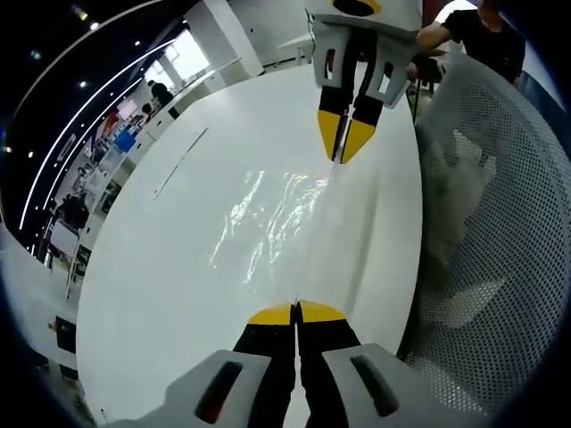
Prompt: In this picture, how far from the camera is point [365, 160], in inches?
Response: 9.9

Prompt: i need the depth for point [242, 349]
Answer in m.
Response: 0.062

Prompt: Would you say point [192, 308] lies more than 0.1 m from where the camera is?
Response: yes

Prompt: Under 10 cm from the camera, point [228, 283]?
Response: no

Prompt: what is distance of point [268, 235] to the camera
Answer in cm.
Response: 24.1

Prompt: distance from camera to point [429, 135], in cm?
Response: 21.3

